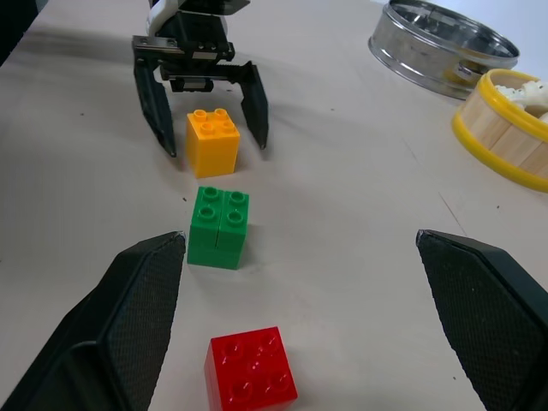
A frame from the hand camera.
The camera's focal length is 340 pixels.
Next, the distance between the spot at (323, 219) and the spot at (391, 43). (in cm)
My estimate is 39 centimetres.
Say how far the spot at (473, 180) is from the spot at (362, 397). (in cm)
They're about 28 centimetres apart.
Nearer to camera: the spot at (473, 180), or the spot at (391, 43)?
The spot at (473, 180) is nearer.
